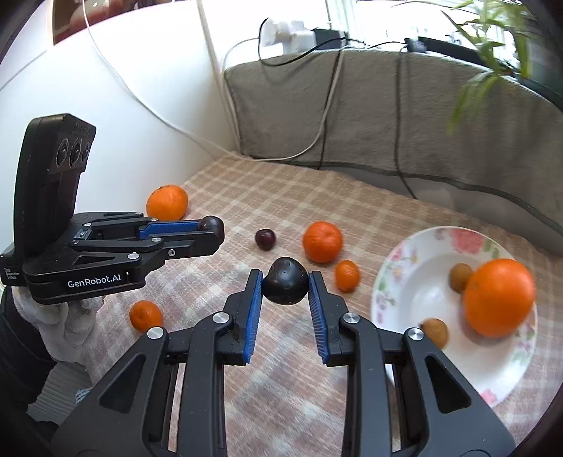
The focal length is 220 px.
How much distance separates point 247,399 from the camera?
125mm

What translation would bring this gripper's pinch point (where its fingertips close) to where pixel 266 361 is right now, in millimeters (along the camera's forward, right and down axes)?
(20, -15, 78)

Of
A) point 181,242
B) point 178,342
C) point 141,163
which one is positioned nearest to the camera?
point 178,342

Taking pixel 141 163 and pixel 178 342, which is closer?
pixel 178 342

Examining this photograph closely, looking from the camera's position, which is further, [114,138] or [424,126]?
[114,138]

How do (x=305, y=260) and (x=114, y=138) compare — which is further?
(x=114, y=138)

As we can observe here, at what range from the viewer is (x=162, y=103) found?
31.1cm

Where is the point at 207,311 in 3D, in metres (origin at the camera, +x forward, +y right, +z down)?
(0.194, -0.076, 0.090)

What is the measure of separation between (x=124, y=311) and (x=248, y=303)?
22.6 centimetres

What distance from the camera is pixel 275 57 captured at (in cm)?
27.4

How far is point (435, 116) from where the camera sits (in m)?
0.194

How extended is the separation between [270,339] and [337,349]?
11.8cm

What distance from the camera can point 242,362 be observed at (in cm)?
6.6

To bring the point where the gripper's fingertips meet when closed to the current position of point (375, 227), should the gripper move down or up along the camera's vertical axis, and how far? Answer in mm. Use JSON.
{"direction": "up", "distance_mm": 30}

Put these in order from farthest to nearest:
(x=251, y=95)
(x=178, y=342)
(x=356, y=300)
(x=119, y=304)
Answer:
(x=251, y=95) > (x=119, y=304) > (x=356, y=300) > (x=178, y=342)

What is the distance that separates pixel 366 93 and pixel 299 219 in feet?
0.639

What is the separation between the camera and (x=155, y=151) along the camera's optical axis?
341 millimetres

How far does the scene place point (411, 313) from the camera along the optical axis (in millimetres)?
148

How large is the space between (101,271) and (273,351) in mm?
141

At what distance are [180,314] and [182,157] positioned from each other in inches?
12.43

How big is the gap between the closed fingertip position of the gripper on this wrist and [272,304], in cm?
7.7

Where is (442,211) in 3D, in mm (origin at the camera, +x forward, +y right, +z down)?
(235, 216, -14)

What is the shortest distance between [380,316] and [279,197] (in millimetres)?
221

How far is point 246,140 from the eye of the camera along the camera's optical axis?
443mm

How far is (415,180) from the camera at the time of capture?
0.266 m

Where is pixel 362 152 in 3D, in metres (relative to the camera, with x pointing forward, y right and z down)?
(0.299, 0.120, -0.104)

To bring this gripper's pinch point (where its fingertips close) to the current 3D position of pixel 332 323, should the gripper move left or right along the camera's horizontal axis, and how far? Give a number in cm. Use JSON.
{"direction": "right", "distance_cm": 1.8}
